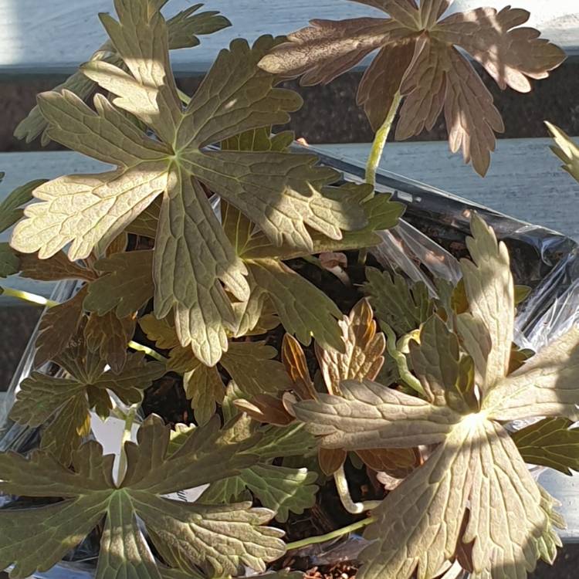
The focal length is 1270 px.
[request] Camera distance of the pale yellow-green leaf located at (490, 295)? I need it in cm.
[reply] That's 42.8 centimetres.
[request] Depth to the reddish brown leaf located at (326, 49), please. I need it in cm.
[reply] Somewhere near 44.2 centimetres.
[request] In this picture, how far from the camera is the thin petiole located at (330, 535)? I need it in cm.
[reply] 47.4 centimetres.
